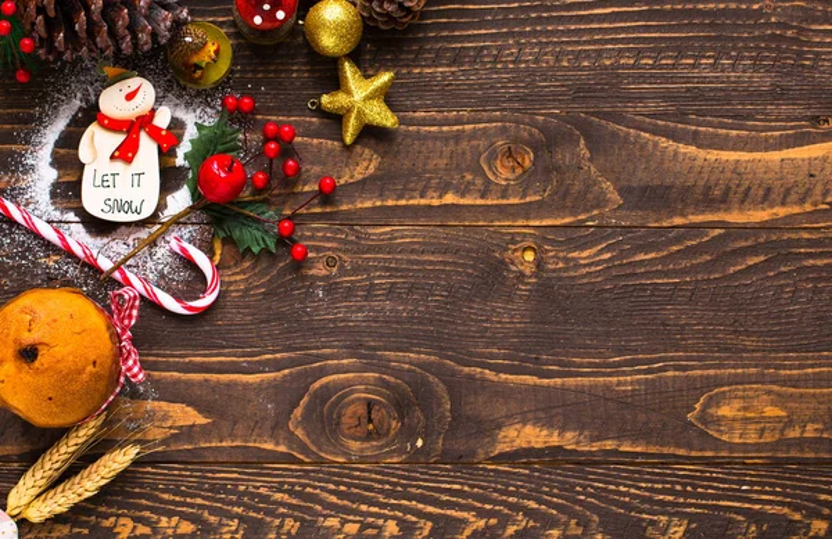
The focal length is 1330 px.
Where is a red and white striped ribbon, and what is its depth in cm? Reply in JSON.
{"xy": [125, 340], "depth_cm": 76.4}
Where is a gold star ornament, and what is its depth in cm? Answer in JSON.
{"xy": [359, 100], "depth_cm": 77.8}
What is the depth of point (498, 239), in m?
0.80
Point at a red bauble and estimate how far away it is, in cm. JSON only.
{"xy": [221, 178], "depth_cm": 75.8}
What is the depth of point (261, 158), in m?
0.80
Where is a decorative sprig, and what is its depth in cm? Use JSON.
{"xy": [251, 207], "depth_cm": 79.0}
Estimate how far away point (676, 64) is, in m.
0.80
